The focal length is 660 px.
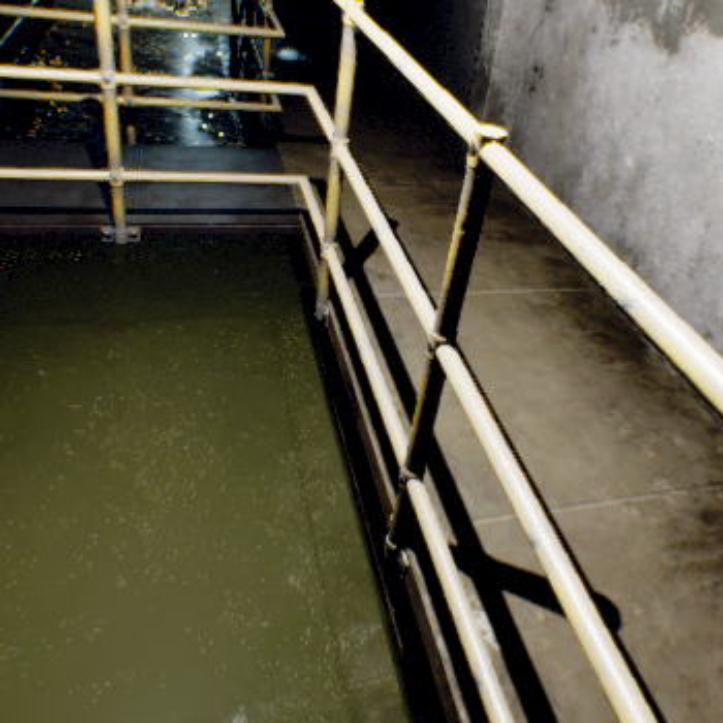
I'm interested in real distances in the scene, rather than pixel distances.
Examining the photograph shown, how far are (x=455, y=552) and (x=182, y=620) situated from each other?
4.50 ft

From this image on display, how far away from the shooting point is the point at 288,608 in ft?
9.62

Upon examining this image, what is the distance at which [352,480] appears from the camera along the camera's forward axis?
315 centimetres

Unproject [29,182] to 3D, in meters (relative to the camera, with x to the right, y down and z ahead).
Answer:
(-1.76, -0.97, 3.53)

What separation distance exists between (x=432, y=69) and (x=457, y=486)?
4122 mm

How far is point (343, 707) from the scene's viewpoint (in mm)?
2655

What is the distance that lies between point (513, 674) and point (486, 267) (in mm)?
2059

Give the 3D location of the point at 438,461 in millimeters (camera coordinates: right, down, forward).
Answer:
(268, 325, 2286)

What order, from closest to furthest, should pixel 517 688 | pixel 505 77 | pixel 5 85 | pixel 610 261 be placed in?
pixel 610 261 → pixel 517 688 → pixel 505 77 → pixel 5 85

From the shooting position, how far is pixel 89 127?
262 inches

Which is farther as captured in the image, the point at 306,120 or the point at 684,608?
the point at 306,120

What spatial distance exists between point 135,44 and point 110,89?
7.55 meters

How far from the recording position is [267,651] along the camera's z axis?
2.78 metres

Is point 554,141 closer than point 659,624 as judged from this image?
No

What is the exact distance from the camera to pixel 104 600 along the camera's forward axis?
9.44 ft

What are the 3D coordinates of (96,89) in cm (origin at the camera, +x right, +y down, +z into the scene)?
(-308, -319, 753)

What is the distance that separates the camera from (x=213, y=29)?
3.73 metres

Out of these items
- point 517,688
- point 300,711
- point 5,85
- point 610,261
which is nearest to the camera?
point 610,261

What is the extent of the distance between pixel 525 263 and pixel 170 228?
6.10ft

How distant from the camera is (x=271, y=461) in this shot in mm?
3527

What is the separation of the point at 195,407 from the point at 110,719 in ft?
5.16

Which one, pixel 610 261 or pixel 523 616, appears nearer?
pixel 610 261

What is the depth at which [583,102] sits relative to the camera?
3.22 meters
